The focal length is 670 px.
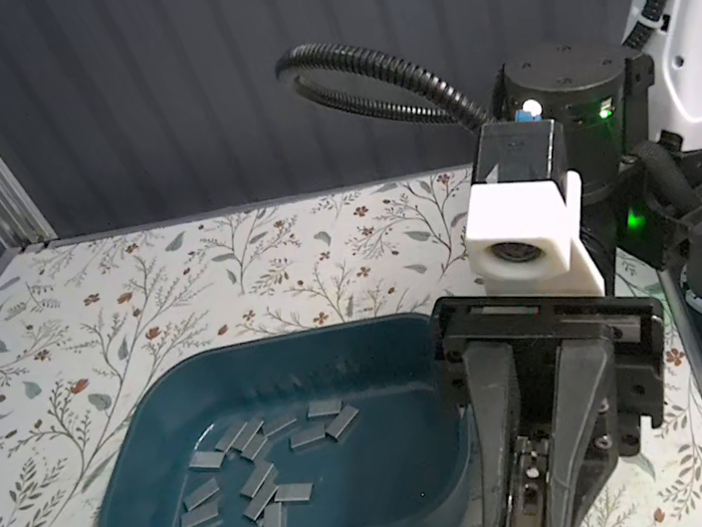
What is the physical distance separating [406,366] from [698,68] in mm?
305

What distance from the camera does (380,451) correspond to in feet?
1.676

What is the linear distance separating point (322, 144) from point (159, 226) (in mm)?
207

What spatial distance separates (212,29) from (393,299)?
34.4 centimetres

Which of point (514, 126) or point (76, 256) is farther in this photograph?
point (76, 256)

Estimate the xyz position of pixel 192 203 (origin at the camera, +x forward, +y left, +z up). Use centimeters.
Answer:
(90.6, 19.1, 7.2)

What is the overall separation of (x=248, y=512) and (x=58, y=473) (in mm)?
190

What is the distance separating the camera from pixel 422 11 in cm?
70.7

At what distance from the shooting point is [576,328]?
264 millimetres

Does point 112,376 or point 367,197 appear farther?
point 367,197

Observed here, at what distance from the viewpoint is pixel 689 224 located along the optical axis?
1.115 feet

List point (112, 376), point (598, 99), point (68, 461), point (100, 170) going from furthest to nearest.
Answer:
point (100, 170)
point (112, 376)
point (68, 461)
point (598, 99)

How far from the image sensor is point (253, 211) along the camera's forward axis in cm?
79.8

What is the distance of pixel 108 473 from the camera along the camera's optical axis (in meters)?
0.587

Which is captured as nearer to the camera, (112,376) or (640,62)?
(640,62)

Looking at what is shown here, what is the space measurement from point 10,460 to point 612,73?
576 mm

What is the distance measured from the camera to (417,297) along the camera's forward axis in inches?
24.34

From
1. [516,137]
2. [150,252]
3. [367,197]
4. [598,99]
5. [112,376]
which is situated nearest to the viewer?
[516,137]

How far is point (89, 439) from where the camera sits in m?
0.620

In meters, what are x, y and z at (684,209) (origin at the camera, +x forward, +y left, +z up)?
(0.342, -0.184, 0.028)

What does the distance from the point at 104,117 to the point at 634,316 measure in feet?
2.349

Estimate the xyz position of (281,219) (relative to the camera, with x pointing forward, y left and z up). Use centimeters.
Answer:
(76.8, 6.9, 4.6)

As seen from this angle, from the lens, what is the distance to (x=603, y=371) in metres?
0.249
